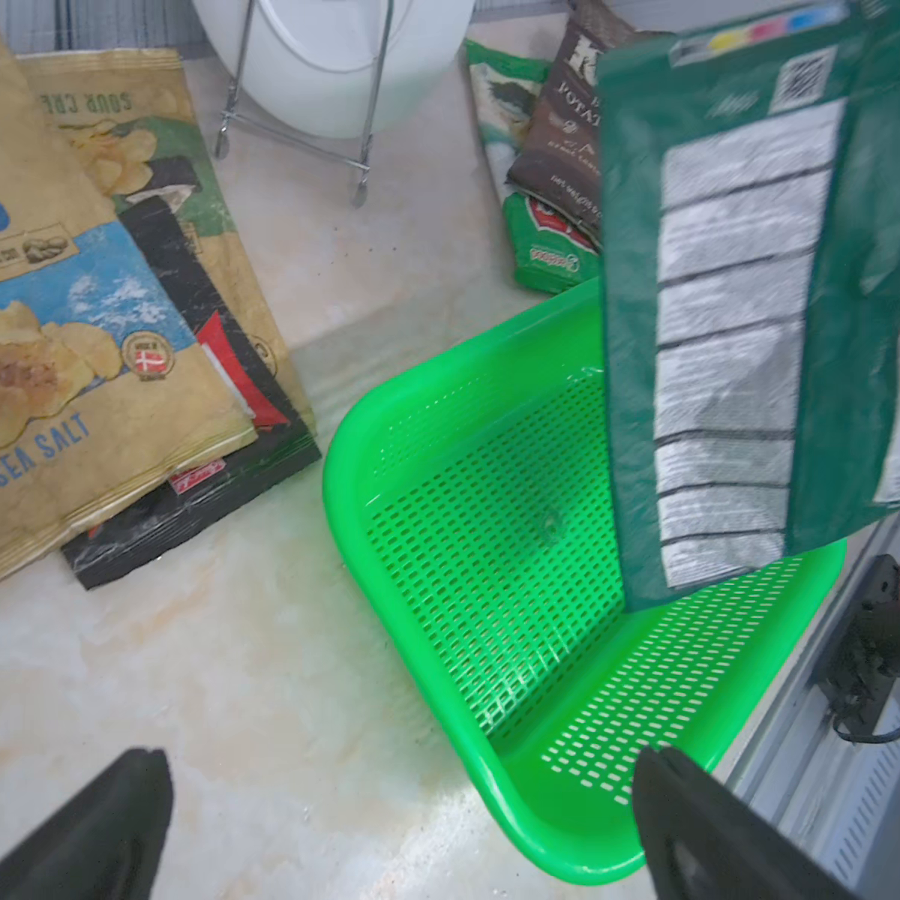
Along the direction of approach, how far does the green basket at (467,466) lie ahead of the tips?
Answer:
around 28 centimetres
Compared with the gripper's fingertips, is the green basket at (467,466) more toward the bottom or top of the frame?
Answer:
top
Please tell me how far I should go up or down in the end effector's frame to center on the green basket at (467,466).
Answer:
8 centimetres down
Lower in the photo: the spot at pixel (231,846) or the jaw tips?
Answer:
the spot at pixel (231,846)
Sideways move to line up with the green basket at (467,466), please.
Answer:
6 centimetres right
